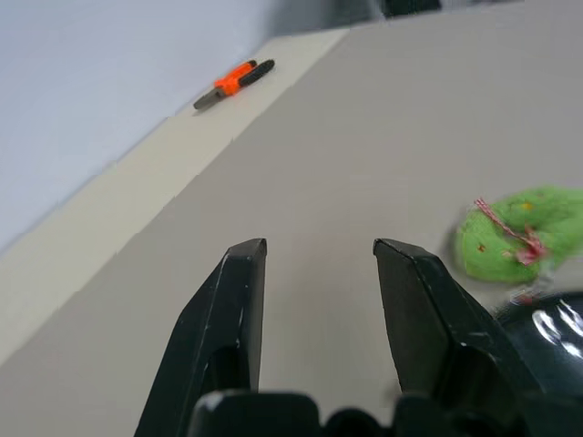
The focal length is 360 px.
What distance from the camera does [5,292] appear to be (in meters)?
0.382

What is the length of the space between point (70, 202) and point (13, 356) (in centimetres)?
23.7

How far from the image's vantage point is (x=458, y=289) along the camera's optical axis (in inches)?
2.80

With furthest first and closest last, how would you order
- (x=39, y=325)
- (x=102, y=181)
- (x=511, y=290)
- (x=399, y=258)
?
(x=102, y=181)
(x=39, y=325)
(x=511, y=290)
(x=399, y=258)

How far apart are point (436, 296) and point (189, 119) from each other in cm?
53.8

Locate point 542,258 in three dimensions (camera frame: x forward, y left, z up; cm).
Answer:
(18.1, -12.8, -2.0)

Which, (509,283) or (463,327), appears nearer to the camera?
(463,327)

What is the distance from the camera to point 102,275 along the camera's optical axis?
1.118 ft

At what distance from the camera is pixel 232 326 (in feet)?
0.210

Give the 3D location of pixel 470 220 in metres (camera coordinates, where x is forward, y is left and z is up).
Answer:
(0.208, -0.104, -0.001)

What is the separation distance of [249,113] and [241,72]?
122 mm

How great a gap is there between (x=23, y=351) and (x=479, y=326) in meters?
0.371

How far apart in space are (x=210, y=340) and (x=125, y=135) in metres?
0.577

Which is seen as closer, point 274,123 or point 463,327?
point 463,327

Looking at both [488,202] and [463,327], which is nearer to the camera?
[463,327]

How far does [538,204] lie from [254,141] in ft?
0.983

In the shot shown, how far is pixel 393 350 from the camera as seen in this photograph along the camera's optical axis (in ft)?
0.281

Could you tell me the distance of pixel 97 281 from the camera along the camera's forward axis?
338 mm

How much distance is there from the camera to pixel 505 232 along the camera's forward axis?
0.194 metres

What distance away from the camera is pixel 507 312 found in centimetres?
16.9

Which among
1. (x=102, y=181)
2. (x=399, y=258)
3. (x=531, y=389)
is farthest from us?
(x=102, y=181)

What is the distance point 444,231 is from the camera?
0.752 ft

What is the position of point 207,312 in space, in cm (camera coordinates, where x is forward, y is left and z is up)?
(6.7, 1.6, -1.7)
